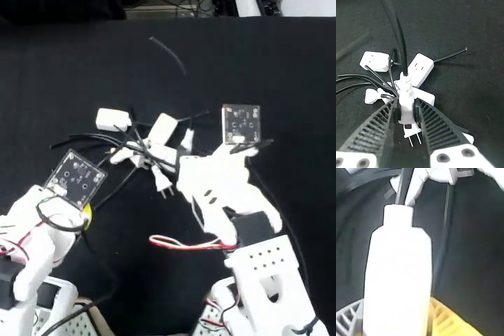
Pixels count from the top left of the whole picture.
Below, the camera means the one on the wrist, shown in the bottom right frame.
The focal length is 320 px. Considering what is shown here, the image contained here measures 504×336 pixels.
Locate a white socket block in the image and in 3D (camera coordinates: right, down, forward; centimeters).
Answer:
(397, 275), at (-0.8, 0.9, 11.9)

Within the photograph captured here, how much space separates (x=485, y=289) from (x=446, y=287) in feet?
0.10

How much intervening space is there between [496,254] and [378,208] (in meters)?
0.11

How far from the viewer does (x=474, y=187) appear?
262 millimetres

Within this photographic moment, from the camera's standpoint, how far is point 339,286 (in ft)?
0.87

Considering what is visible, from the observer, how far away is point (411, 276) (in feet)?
0.39

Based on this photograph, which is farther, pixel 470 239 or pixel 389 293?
pixel 470 239

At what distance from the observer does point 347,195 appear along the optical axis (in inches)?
11.16

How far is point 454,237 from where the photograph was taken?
0.26 meters

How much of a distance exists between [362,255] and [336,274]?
28mm

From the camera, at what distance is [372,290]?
117 mm

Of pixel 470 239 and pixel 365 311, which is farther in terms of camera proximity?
pixel 470 239

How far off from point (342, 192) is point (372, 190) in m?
0.03

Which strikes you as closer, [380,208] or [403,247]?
[403,247]

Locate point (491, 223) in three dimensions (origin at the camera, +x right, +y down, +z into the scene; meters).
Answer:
(0.055, -0.022, 0.252)

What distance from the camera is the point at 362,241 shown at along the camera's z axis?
27.0cm

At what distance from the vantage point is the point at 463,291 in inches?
9.60

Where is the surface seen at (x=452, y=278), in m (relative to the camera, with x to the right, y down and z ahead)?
(0.025, 0.020, 0.247)
